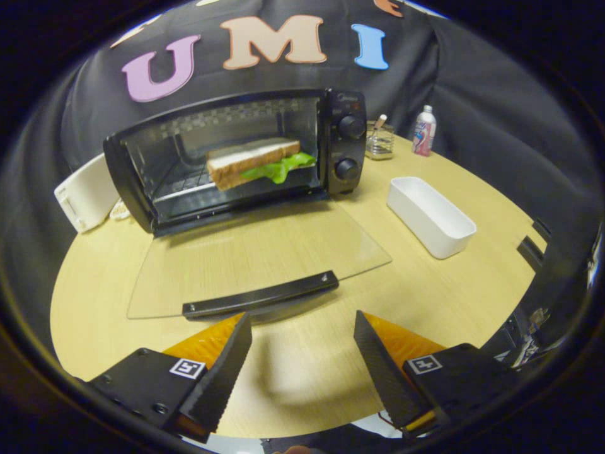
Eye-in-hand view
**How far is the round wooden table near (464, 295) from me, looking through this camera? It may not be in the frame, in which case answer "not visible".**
Around 0.184 meters.

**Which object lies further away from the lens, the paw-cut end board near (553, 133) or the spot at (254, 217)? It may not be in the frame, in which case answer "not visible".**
not visible

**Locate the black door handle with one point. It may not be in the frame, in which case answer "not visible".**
(259, 295)

